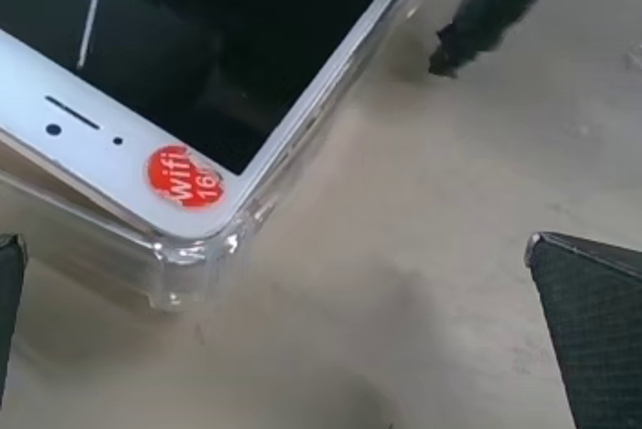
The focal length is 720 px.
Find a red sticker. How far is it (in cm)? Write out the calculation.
Location: (185, 181)
Endpoints: (153, 155), (213, 204)
Apparent size = sqrt((213 - 153)**2 + (204 - 155)**2) = 77 px
Physical size ~ 1.2 cm
Depth = focal length * physical size / apparent size = 720 * 1.2 / 77 = 11.2 cm
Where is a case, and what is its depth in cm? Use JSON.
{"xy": [75, 238], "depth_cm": 10.6}
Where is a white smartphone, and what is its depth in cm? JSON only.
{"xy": [119, 72], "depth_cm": 11.7}
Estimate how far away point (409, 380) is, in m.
0.114
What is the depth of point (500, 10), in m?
0.145
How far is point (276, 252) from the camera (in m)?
0.125
